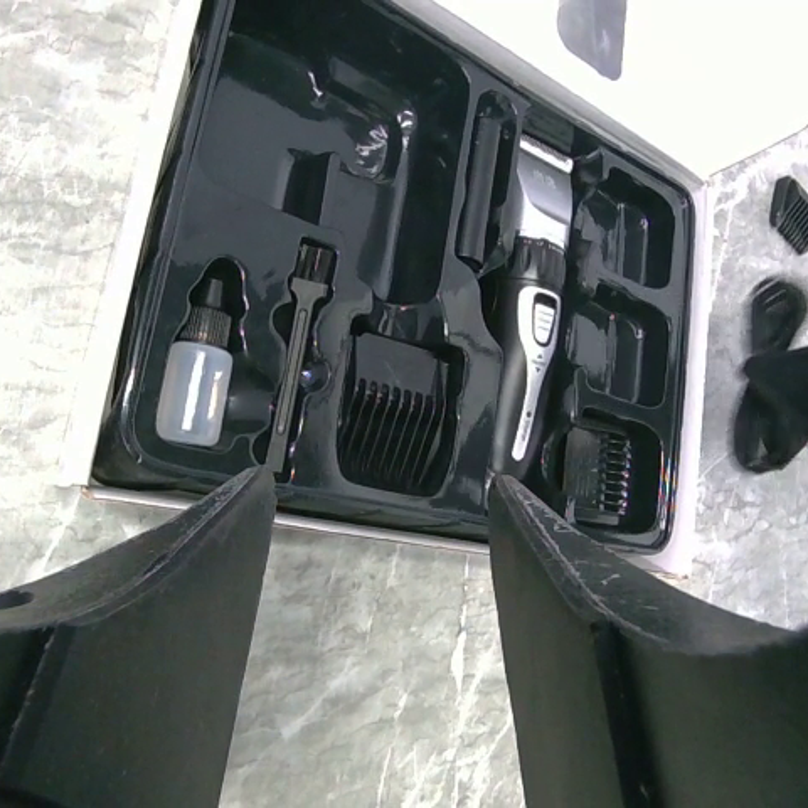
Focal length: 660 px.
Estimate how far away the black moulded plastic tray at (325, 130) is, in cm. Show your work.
Actual size ≈ 19.7 cm
Opposite edges: (378, 525), (451, 47)
Apparent size = √((451 - 378)² + (525 - 47)²) = 484 px
Depth = focal length × actual size / apparent size = 660 × 19.7 / 484 = 26.9 cm
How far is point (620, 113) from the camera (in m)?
0.313
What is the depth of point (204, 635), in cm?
10.2
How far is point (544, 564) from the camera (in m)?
0.093
